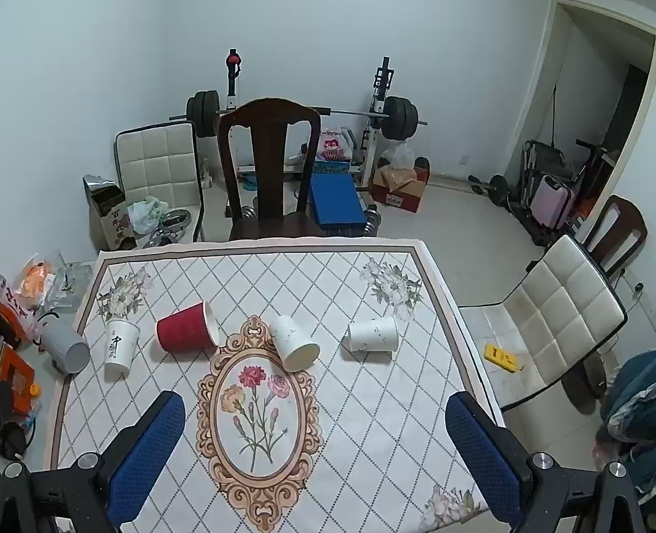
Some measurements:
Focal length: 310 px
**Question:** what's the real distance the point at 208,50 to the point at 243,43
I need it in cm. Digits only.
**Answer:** 24.0

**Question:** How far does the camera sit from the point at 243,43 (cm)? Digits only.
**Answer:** 165.3

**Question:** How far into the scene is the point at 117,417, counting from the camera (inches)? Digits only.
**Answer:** 16.4

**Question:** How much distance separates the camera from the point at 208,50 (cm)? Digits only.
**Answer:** 162.4

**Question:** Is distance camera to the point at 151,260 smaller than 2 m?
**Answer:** yes

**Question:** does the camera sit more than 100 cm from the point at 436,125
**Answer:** yes

